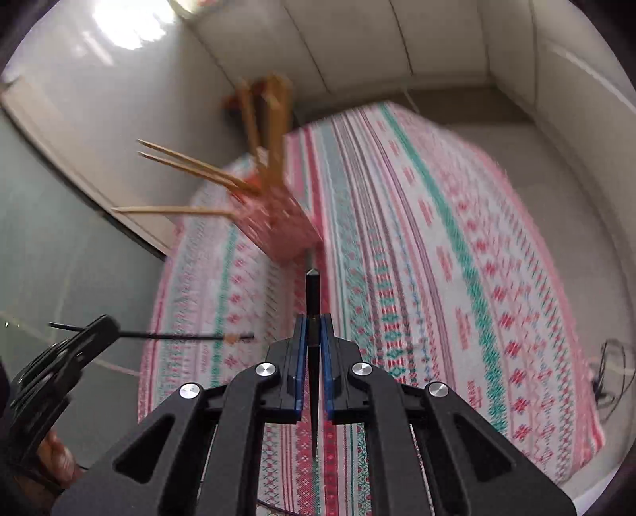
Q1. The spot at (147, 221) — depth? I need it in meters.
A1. 0.423 m

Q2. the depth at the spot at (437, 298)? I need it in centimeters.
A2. 21.8 cm

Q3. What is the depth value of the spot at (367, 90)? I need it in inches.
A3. 35.6 in

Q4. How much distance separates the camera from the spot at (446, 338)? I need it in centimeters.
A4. 19.6 cm

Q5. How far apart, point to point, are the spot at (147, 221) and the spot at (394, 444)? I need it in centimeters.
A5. 54.3 cm

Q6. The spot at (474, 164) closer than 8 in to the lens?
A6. No

